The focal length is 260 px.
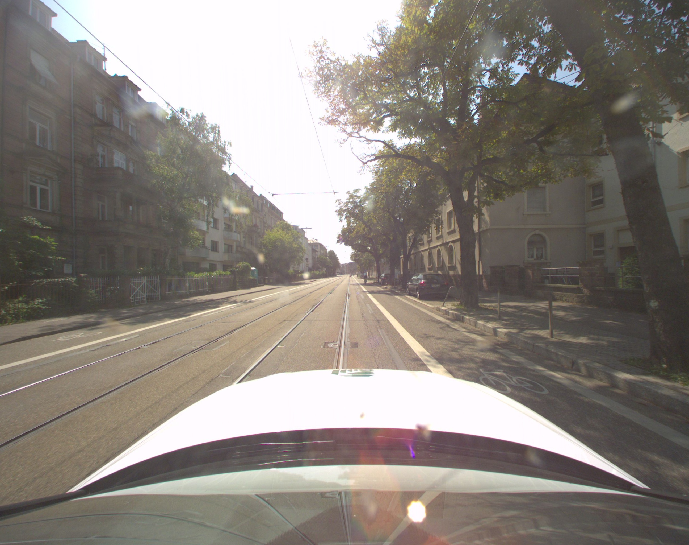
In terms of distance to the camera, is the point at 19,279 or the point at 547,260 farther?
the point at 547,260

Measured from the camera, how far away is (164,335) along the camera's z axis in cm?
673

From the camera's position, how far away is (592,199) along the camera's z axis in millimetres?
15792

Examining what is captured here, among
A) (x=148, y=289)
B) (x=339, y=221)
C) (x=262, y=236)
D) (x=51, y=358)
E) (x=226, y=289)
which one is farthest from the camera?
(x=262, y=236)

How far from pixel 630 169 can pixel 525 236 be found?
13.8 metres

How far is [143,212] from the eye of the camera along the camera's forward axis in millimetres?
21509

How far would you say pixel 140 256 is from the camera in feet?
68.7

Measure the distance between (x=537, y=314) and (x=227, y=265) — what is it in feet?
126

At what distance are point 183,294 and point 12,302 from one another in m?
8.39

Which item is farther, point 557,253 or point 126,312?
point 557,253

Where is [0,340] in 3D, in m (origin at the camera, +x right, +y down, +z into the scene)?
(-8.93, 1.75, 6.60)

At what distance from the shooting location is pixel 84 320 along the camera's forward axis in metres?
9.22

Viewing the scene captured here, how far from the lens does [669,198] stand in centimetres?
1191

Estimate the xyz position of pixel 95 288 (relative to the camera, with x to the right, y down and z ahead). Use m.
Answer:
(-12.60, 0.86, 12.80)

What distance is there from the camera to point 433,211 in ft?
61.5

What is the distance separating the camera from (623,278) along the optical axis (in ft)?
27.9

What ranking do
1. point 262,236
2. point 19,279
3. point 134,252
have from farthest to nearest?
point 262,236, point 134,252, point 19,279

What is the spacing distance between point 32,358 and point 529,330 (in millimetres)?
10609

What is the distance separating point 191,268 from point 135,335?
2702cm

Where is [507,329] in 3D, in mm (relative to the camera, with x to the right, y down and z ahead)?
(3861, 1408, 6300)

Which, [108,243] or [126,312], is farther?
[108,243]

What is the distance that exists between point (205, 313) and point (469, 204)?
1110 centimetres

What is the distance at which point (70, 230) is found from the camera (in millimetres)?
15698
